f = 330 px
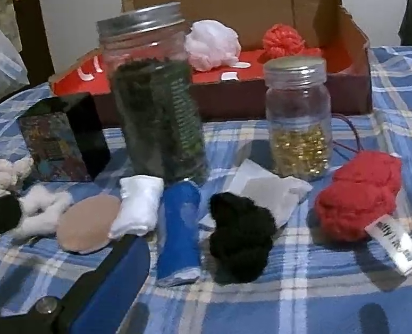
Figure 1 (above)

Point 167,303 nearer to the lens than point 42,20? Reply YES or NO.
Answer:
YES
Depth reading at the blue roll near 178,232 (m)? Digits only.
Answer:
0.180
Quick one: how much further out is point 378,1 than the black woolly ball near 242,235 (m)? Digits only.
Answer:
0.951
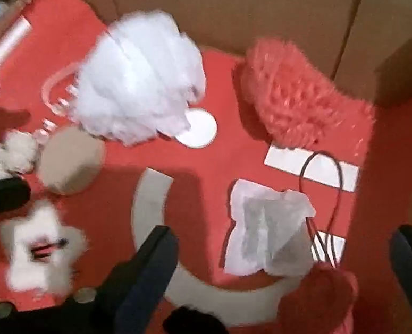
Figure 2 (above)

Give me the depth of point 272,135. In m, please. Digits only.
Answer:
0.213
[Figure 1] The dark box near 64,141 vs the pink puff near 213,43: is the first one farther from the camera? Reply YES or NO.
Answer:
NO
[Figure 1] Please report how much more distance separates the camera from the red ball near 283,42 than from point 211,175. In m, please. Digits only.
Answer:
0.183
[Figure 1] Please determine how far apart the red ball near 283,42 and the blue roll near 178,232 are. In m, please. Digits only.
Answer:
0.349
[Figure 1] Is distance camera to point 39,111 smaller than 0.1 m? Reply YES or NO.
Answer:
NO
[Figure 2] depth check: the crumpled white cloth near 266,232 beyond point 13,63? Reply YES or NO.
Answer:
NO
